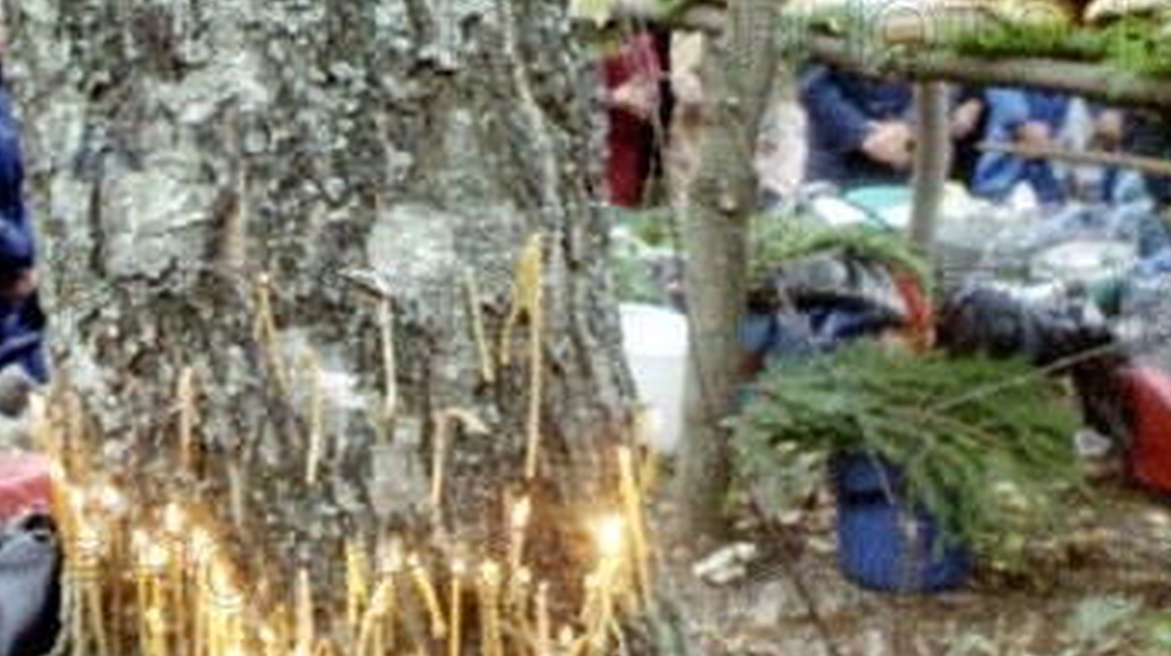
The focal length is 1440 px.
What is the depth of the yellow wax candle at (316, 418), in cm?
236.3
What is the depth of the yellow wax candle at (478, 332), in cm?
238.3
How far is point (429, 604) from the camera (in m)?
2.410
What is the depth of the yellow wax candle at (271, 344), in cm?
234.0
